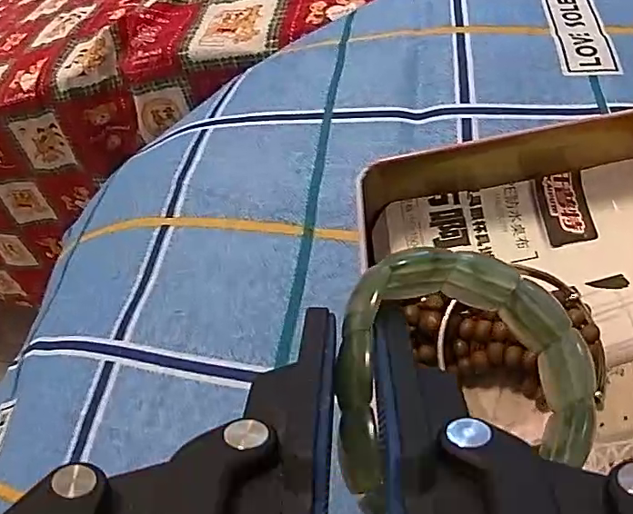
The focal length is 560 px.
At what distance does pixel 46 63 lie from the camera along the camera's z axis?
21.02 inches

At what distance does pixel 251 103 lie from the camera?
0.336 m

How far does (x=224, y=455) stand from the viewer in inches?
3.08

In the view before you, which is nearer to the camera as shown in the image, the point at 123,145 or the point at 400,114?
the point at 400,114

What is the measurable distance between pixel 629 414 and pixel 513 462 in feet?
0.449

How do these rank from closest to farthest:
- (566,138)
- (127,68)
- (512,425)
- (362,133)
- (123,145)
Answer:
(512,425) < (566,138) < (362,133) < (127,68) < (123,145)

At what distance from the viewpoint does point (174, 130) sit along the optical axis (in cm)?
35.1

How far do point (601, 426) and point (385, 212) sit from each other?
130mm

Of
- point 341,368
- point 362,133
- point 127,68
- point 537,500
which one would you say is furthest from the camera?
point 127,68

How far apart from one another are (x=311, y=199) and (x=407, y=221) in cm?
5.5

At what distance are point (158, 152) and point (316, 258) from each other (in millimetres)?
143

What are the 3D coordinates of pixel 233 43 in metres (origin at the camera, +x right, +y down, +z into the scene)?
(-0.074, -0.183, 0.454)

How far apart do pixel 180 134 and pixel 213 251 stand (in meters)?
0.107

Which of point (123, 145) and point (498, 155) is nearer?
point (498, 155)

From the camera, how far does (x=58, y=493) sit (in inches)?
2.63

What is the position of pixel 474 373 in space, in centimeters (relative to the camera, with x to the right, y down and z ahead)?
(5.8, 4.5, 20.0)

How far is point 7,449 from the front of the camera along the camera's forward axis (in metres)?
0.221

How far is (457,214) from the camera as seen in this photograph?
24.5cm

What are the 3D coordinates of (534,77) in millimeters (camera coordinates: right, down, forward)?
(125, -100, 290)

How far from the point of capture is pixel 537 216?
237 mm

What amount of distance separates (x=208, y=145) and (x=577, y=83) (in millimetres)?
218

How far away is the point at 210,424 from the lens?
0.213 metres

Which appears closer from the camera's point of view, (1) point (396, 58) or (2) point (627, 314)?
(2) point (627, 314)
